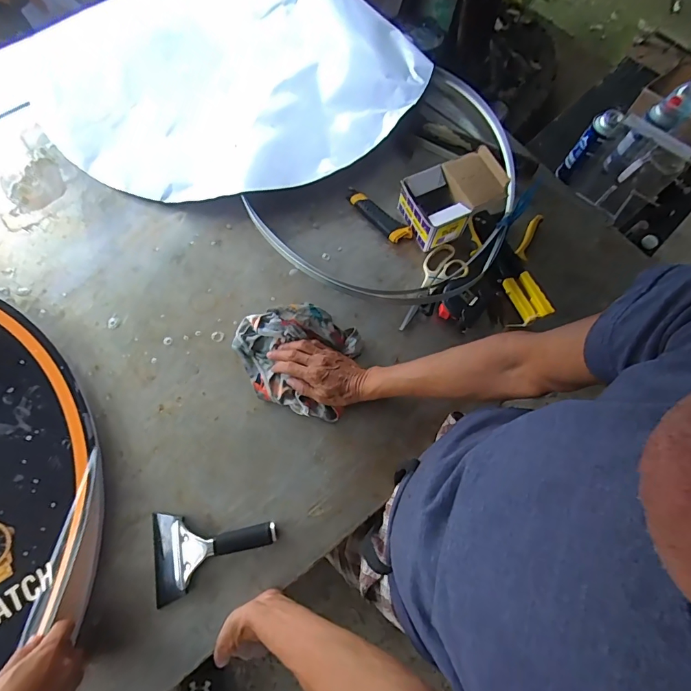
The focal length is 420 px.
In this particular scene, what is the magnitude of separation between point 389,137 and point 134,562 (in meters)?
0.846

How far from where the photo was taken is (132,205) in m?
0.787

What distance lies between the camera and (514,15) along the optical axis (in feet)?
6.843

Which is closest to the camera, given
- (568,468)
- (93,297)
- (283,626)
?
(568,468)

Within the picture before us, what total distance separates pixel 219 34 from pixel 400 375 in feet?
2.989

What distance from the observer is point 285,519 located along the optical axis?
0.624 meters

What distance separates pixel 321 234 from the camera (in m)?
0.788

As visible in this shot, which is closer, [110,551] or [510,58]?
[110,551]

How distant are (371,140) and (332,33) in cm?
33.8

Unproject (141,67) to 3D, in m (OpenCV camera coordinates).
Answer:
(-0.444, -0.606, 0.911)

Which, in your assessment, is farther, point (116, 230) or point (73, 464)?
point (116, 230)

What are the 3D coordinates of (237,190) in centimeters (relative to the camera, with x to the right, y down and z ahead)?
(-19.7, -28.2, 76.1)

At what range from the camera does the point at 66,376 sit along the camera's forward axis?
661mm

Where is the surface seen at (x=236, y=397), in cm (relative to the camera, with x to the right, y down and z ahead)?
(-17.8, 8.5, 68.2)

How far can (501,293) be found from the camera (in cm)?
74.3

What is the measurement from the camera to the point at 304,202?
785 mm

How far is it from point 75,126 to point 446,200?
75.8 cm

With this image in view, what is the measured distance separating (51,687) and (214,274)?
58.5 cm

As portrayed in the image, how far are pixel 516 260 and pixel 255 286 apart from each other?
473 millimetres

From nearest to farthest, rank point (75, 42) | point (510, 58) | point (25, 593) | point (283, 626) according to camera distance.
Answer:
1. point (283, 626)
2. point (25, 593)
3. point (75, 42)
4. point (510, 58)

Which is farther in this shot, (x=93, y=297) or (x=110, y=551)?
(x=93, y=297)

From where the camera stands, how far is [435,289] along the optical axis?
2.409 feet

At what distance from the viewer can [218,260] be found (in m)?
0.752
